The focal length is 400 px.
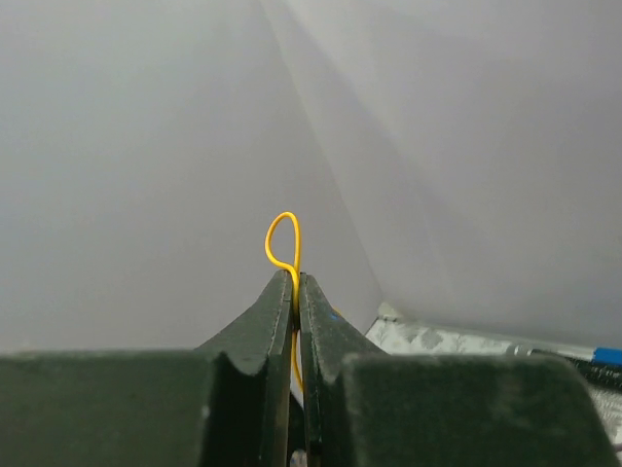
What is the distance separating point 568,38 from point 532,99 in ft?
0.308

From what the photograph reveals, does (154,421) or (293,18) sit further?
(293,18)

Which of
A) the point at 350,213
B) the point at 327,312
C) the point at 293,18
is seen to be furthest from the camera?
the point at 350,213

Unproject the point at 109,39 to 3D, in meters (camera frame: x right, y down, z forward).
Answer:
(-0.326, -0.314, 0.637)

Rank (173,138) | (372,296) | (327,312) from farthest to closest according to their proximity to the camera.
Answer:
1. (372,296)
2. (173,138)
3. (327,312)

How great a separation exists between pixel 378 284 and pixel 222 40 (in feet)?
2.352

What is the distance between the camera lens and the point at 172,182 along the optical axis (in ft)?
2.329

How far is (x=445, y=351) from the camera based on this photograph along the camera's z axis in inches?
35.48

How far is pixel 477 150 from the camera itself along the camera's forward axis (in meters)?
0.723

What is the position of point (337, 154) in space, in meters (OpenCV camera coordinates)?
(0.063, -0.185, 0.954)

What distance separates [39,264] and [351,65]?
64.4cm

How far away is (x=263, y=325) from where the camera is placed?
0.301 ft

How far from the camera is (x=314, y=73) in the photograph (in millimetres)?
865

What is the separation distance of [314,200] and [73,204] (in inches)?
20.18

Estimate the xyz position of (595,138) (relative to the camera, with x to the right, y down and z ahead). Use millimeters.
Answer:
(415, -138, 591)

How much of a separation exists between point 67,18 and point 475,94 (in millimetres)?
653

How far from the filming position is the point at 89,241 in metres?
0.615

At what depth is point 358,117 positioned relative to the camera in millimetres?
857

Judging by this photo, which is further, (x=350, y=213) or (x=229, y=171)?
(x=350, y=213)

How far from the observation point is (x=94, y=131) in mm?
621

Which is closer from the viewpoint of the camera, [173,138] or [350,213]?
[173,138]

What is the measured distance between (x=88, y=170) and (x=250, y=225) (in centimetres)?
31.8

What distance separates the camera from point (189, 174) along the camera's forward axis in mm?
734
